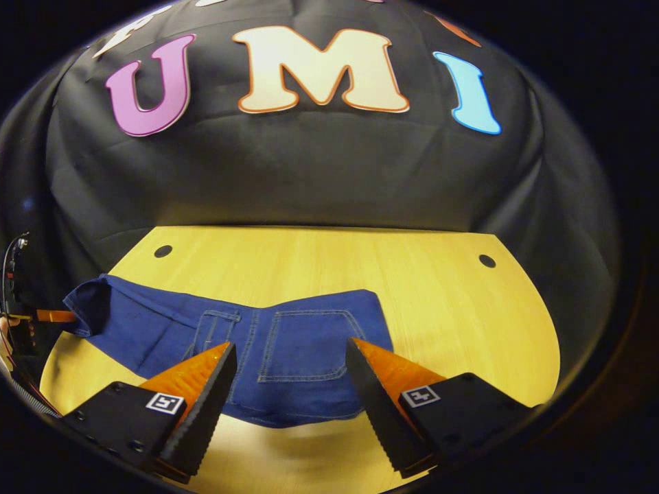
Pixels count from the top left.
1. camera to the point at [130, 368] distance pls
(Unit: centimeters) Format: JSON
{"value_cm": 18}
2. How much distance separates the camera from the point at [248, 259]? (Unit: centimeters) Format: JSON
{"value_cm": 43}
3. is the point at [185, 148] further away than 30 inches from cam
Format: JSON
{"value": false}
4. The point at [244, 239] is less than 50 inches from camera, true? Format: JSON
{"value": true}
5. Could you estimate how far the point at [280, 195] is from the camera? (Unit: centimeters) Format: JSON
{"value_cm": 48}
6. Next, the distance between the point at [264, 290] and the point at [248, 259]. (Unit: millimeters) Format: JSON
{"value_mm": 102}
